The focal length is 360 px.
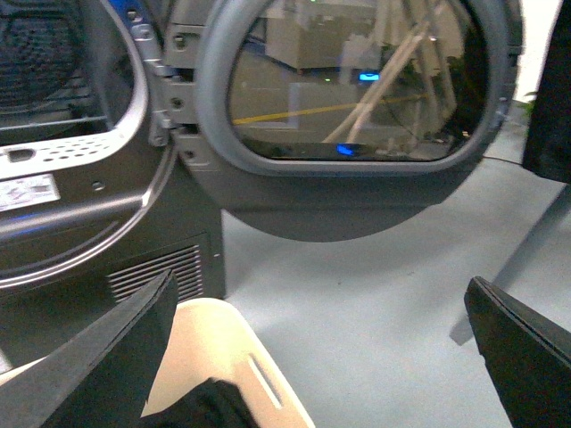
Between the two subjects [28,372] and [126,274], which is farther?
[126,274]

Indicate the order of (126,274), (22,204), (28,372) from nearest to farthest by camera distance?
(28,372)
(22,204)
(126,274)

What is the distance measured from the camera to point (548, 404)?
0.073m

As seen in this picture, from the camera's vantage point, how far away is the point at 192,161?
0.493 metres

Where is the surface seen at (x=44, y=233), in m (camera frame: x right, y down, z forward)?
(-0.334, 0.019, 0.489)

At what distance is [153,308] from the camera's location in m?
0.084

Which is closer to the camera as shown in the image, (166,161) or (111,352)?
(111,352)

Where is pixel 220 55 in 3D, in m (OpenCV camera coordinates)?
(-0.068, -0.174, 0.377)

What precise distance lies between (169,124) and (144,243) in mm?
224

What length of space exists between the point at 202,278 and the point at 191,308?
10.45 inches

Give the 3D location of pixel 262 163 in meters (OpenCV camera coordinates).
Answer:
(-0.029, -0.072, 0.463)

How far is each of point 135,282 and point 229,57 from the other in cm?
41.5

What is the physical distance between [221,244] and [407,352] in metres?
0.437

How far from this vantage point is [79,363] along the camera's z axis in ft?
0.211

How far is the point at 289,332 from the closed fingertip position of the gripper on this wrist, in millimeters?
701

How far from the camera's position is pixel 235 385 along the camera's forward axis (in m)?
0.454

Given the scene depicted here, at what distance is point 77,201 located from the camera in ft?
1.631

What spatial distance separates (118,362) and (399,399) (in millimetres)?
676

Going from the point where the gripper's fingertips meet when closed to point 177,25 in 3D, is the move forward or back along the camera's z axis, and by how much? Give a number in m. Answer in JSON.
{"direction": "forward", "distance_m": 0.276}

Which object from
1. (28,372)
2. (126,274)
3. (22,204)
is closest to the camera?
(28,372)

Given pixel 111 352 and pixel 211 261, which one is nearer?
pixel 111 352

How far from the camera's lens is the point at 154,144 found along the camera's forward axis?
0.504 m

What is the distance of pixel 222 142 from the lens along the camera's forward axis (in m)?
0.435

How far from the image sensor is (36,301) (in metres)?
0.531

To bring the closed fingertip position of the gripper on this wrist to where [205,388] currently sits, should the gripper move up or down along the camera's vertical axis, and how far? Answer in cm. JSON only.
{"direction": "down", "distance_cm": 20.5}

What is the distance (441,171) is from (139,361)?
1.792ft

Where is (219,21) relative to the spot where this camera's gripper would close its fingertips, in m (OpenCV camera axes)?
(-0.078, -0.221, 0.260)
